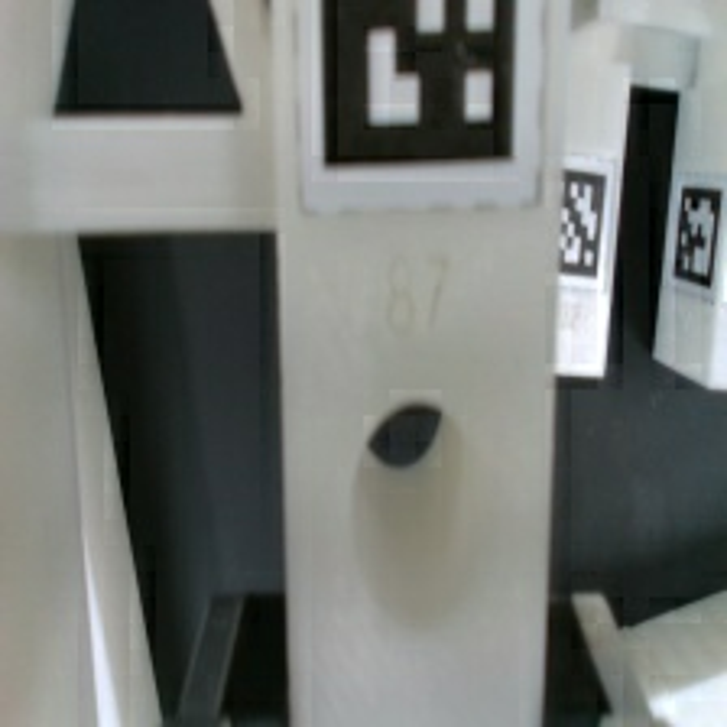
Query: Work out how far the spot at column 219, row 264 is from the camera's viewpoint.
1. 29 mm
2. 105 mm
3. 55 mm
4. 199 mm
Result: 4. 199 mm
Query: What's the camera depth reading for the spot at column 566, row 485?
1. 862 mm
2. 1718 mm
3. 217 mm
4. 432 mm
Result: 3. 217 mm
Query: Work out how far the spot at column 696, row 202 is from the camera's viewpoint.
1. 192 mm
2. 274 mm
3. 391 mm
Result: 1. 192 mm
Query: Depth reading at the spot at column 628, row 144?
1. 121 mm
2. 203 mm
3. 339 mm
Result: 2. 203 mm
Query: Say the depth of the spot at column 589, row 241.
1. 176 mm
2. 273 mm
3. 73 mm
4. 113 mm
Result: 1. 176 mm
